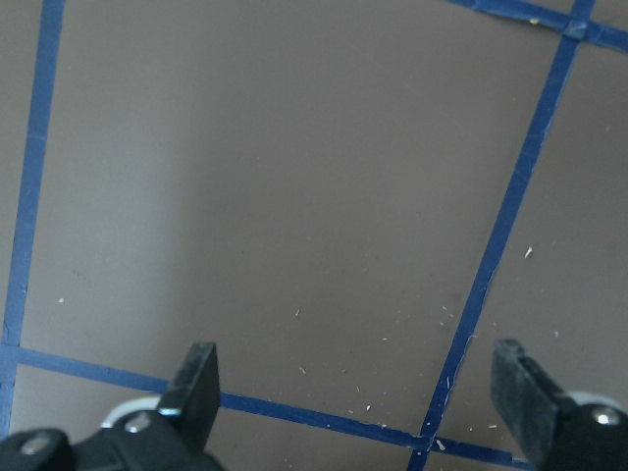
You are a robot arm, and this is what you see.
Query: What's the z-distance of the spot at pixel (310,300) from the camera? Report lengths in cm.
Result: 24.7 cm
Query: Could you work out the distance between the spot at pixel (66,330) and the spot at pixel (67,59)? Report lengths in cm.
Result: 13.9 cm
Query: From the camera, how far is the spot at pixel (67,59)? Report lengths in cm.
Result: 21.7 cm
